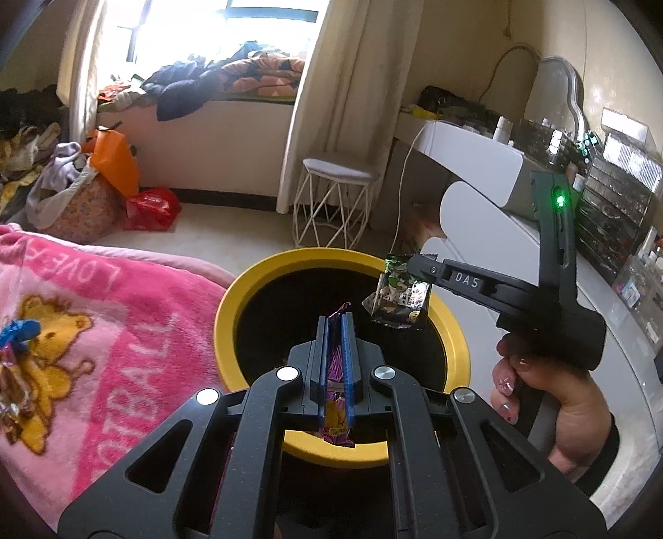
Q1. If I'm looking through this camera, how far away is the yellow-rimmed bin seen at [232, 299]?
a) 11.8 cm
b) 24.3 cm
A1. b

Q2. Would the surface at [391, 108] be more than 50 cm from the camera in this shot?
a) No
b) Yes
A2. b

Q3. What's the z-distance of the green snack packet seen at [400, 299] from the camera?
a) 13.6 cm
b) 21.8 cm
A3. b

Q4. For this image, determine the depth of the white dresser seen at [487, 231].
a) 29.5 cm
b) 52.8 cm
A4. b

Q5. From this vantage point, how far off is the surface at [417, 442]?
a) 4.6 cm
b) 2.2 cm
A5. a

